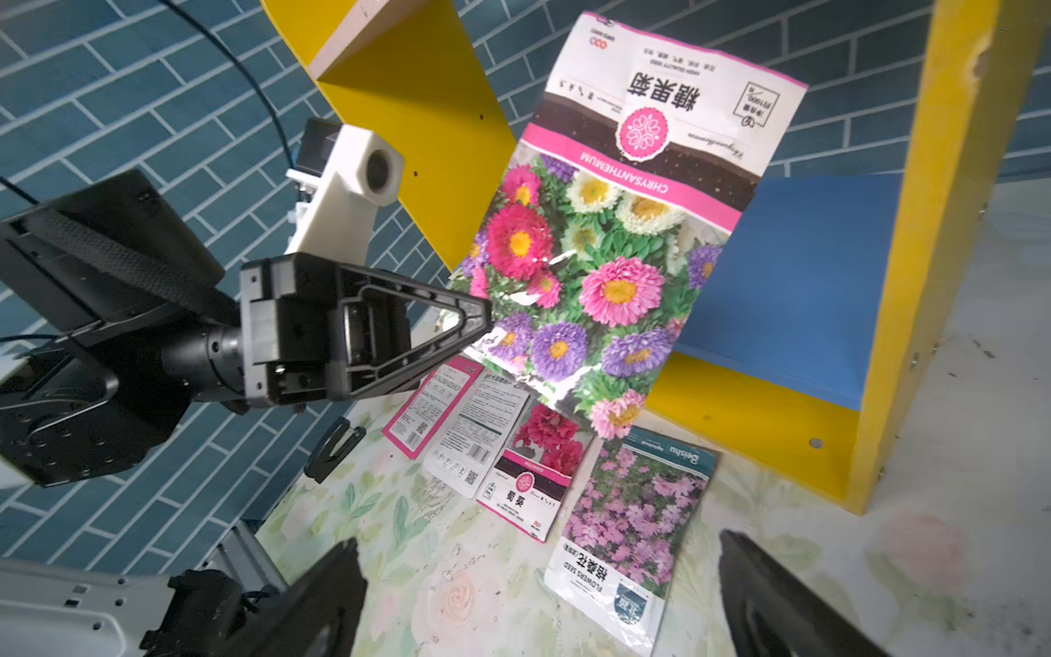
> Before I do anything, I need to know how wide the aster seed packet at x=651, y=138 is.
A. 56 cm B. 12 cm C. 26 cm
B. 12 cm
> Need depth of the aster seed packet at x=651, y=138 from the camera.
A. 77 cm B. 19 cm C. 39 cm
B. 19 cm
